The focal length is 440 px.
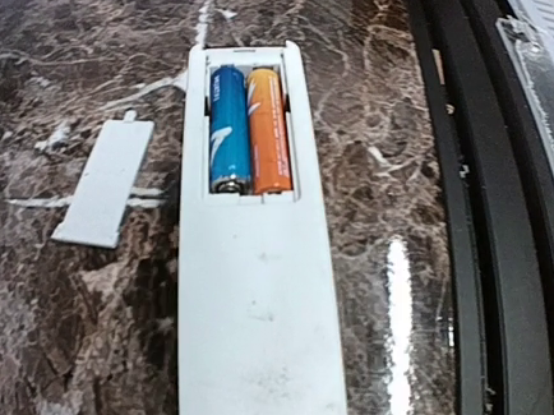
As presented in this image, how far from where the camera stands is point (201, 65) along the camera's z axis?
125 mm

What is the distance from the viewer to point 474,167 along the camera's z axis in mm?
175

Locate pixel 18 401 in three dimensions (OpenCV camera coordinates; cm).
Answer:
(-8.9, 6.5, 12.2)

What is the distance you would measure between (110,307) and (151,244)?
0.027 metres

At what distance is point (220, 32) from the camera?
0.722 ft

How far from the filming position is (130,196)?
16.6cm

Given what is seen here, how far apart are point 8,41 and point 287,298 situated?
25.2 cm

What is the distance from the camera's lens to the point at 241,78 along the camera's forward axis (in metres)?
0.125

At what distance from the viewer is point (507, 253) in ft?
0.503

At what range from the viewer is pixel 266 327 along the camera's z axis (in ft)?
0.291

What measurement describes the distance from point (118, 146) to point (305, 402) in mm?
137

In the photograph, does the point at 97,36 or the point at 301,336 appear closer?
the point at 301,336

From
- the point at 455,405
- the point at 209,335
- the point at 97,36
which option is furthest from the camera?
the point at 97,36

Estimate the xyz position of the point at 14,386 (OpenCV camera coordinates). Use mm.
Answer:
(-91, 61, 124)

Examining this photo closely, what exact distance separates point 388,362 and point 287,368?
0.201 ft

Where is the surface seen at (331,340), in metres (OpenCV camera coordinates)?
(0.011, 0.028, 0.088)

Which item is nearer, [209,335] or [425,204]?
[209,335]

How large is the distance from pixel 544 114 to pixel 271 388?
193 mm

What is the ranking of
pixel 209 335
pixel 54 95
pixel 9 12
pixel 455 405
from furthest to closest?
1. pixel 9 12
2. pixel 54 95
3. pixel 455 405
4. pixel 209 335

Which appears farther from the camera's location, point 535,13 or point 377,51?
point 535,13

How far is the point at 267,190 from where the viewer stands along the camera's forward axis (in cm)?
10.6

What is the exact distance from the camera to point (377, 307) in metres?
0.143

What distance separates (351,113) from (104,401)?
0.151 metres
